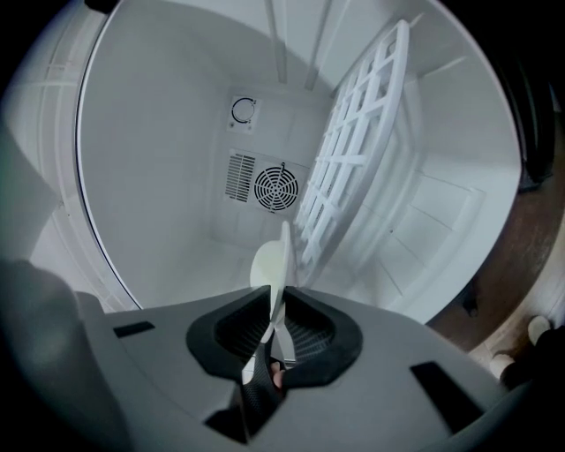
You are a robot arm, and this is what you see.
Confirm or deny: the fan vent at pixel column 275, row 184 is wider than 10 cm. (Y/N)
N
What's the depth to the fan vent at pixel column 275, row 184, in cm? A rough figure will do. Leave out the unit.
23
